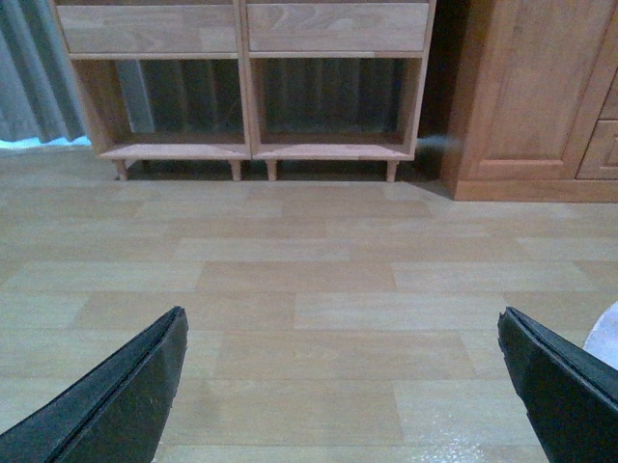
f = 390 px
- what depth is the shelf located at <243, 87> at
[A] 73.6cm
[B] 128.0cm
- B
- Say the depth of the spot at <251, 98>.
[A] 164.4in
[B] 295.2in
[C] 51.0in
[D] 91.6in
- C
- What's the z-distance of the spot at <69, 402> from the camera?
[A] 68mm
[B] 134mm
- A
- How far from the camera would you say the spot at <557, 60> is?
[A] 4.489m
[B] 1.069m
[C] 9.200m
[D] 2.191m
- B
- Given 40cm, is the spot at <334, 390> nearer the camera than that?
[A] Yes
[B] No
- B
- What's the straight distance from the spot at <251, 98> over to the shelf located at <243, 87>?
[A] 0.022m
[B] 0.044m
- B
